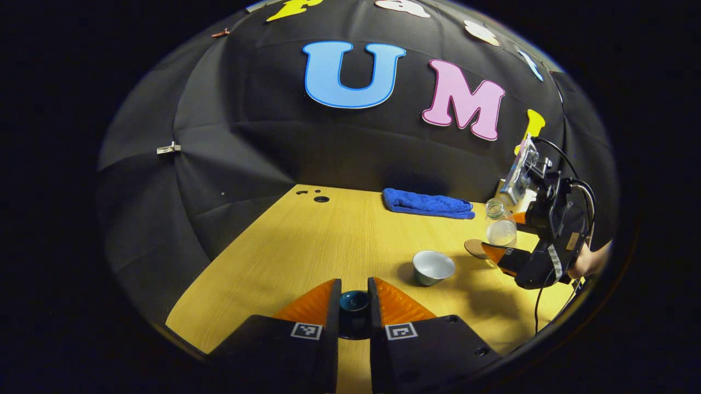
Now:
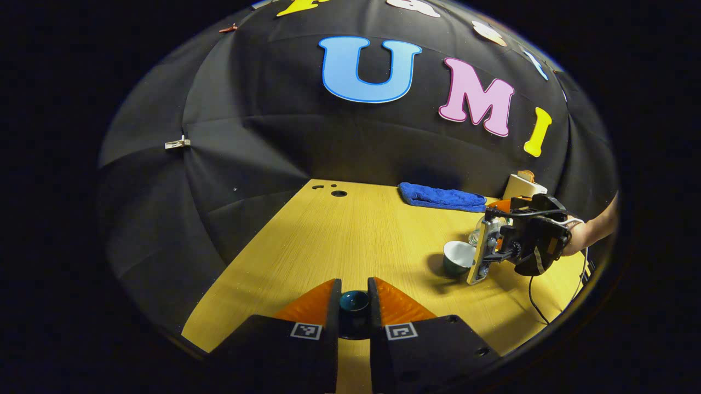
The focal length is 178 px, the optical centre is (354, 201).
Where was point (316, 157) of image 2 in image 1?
[300, 163]
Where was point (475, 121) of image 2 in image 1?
[461, 125]
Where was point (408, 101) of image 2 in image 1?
[391, 106]
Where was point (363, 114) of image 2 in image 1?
[346, 119]
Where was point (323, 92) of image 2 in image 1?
[306, 98]
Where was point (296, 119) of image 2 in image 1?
[280, 125]
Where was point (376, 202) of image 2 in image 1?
[358, 208]
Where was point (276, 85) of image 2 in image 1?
[262, 92]
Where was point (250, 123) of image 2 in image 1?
[237, 129]
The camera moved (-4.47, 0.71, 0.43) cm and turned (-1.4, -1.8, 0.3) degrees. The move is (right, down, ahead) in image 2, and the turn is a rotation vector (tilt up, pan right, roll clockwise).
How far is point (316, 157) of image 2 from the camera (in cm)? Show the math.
Same point in image 1: (300, 163)
Lens distortion: too large to triangulate
Estimated depth ≈ 65.5 cm
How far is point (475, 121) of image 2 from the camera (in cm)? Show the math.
Same point in image 1: (461, 125)
Lens distortion: too large to triangulate
Estimated depth ≈ 49.1 cm
